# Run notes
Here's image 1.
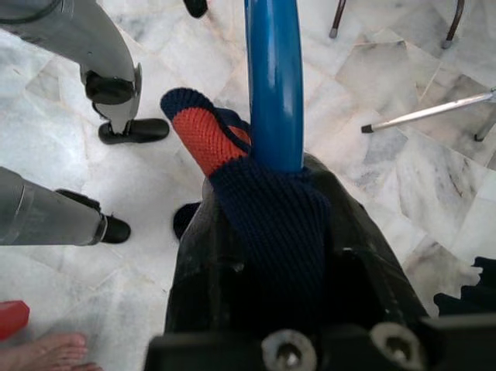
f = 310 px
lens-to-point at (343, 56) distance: 108.5 cm
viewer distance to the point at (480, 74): 117.8 cm
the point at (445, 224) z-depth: 105.3 cm
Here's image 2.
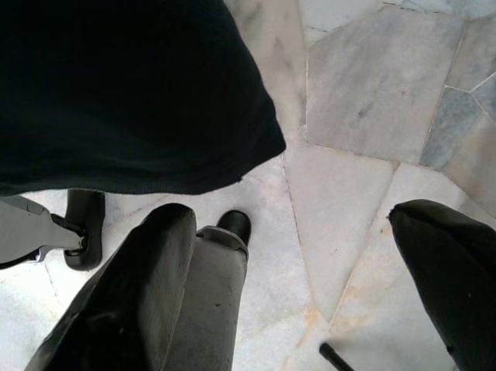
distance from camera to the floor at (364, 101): 61.1 cm
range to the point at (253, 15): 59.6 cm
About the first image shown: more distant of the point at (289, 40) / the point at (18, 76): the point at (18, 76)
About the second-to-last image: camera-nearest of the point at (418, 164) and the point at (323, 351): the point at (323, 351)
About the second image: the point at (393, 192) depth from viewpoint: 62.5 cm
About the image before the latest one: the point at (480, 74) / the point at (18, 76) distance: 156.7 cm
